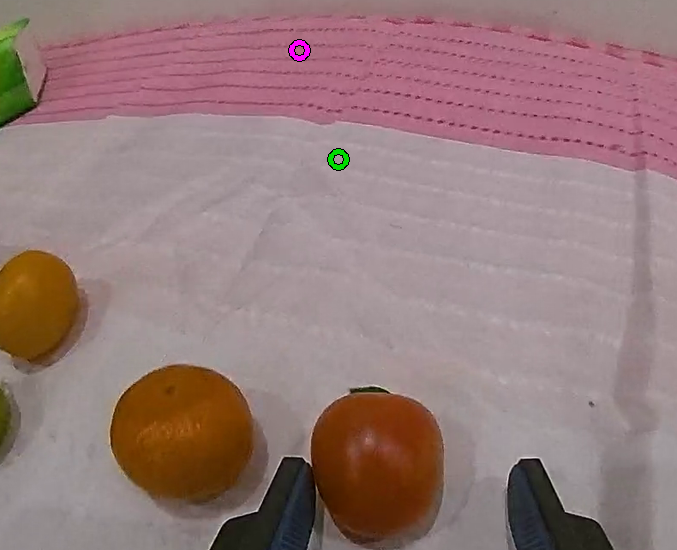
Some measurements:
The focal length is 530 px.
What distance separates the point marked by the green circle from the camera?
about 0.228 meters
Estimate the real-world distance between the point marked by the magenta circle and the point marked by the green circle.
about 0.133 meters
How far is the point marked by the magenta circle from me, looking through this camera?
about 0.319 meters
